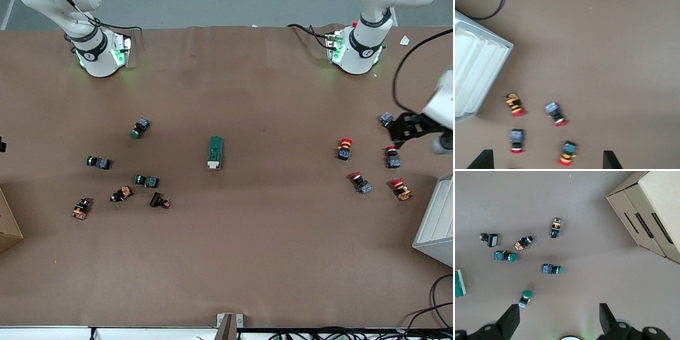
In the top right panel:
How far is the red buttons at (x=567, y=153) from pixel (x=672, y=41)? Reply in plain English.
I get 47.4cm.
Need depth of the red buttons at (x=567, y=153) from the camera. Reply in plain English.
It's about 58.6cm away.
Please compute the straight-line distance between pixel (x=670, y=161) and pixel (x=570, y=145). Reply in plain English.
Just about 32.5cm.
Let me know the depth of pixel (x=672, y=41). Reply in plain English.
58.0cm or so.
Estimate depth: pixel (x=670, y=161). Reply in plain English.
The camera is 59.7cm from pixel (x=670, y=161).
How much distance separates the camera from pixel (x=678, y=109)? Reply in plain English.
Maybe 58.9cm.
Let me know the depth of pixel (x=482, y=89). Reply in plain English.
Around 58.9cm.
